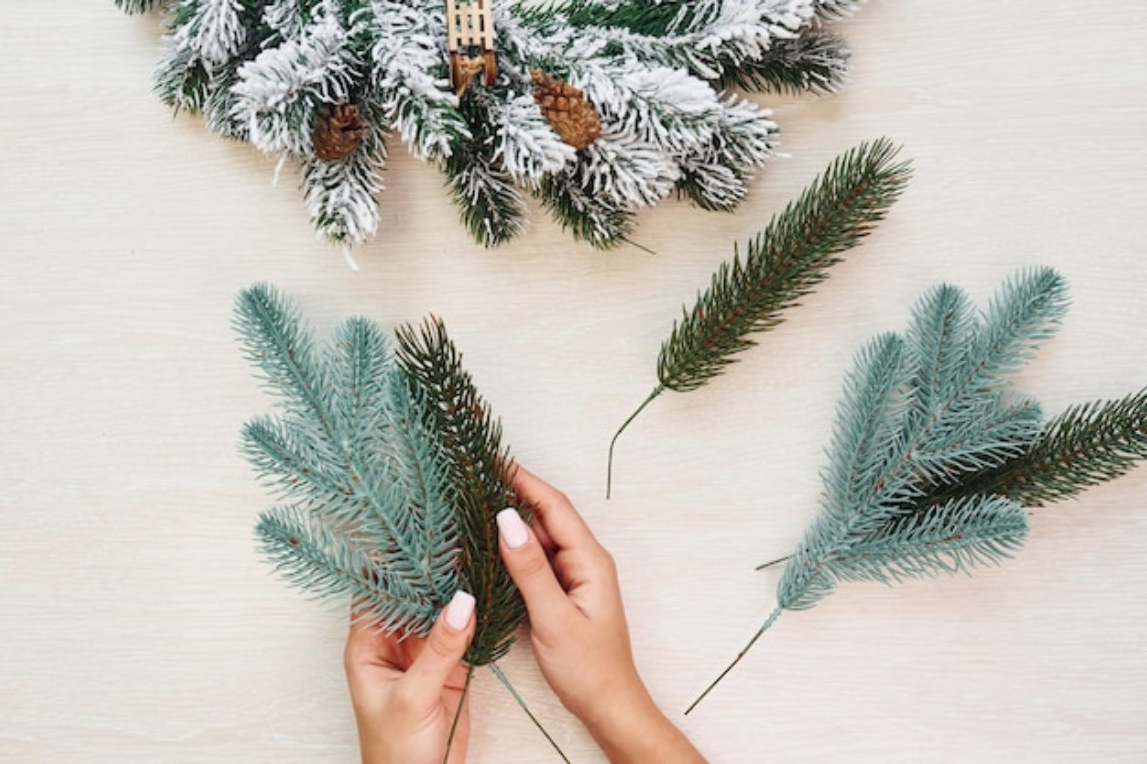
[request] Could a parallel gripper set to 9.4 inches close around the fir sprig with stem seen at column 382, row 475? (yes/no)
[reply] Yes.
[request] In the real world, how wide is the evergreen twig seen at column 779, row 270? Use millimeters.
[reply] Somewhere near 37 millimeters.
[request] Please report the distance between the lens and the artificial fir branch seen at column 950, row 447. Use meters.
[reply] Depth: 0.74 meters.
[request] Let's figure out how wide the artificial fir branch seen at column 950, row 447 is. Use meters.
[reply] Approximately 0.13 meters.
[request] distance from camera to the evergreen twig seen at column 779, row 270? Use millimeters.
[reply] Estimated at 730 millimeters.
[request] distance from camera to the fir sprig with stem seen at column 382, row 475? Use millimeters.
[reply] Its depth is about 705 millimeters.
